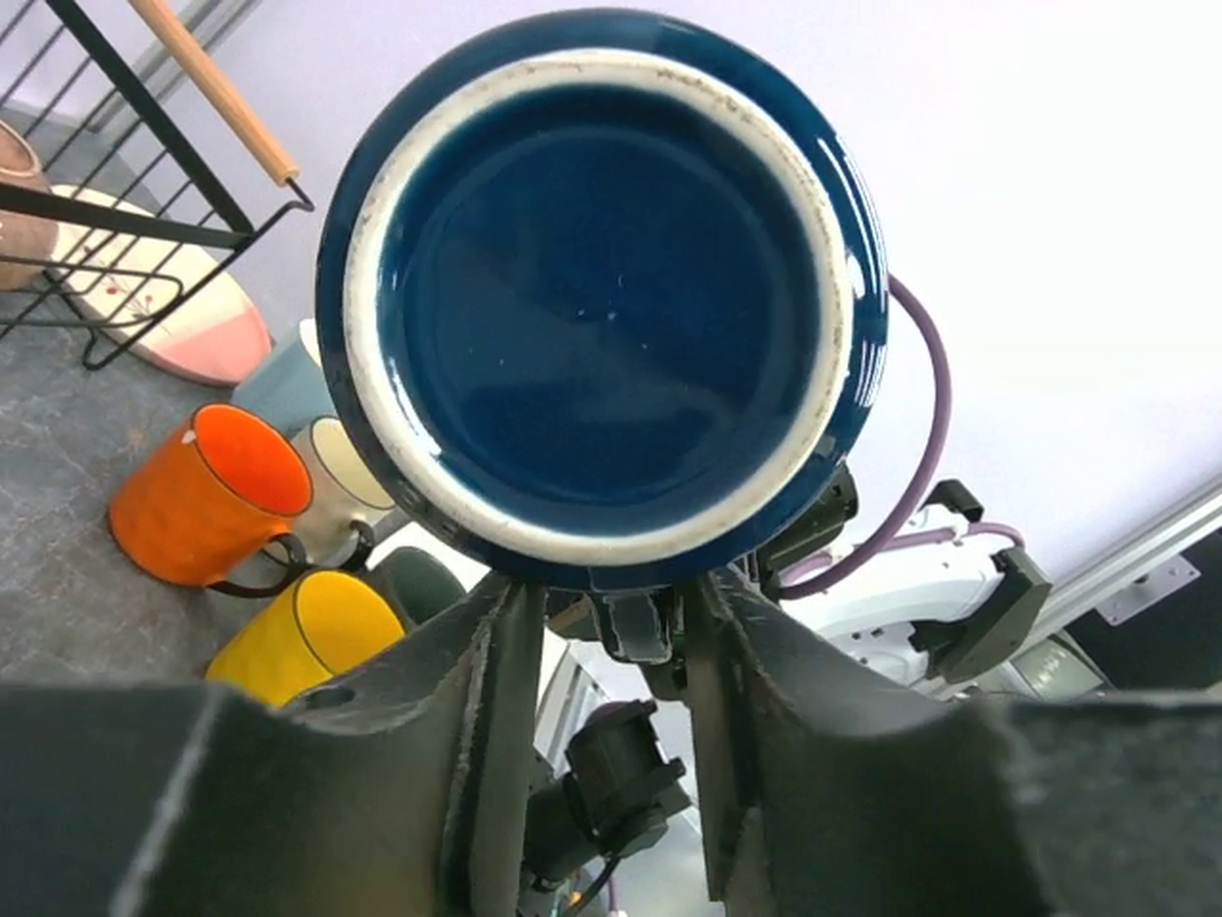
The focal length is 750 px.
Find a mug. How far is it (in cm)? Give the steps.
Location: (222, 488)
Edge pixels: (160, 580), (291, 449)
Apparent size = sqrt((291 - 160)^2 + (580 - 449)^2) = 185 px
True size ≈ 11.2 cm
Distance = focal length * true size / apparent size = 750 * 11.2 / 185 = 45.4 cm
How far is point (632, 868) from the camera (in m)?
0.672
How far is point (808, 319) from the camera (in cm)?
11.2
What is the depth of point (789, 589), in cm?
39.8
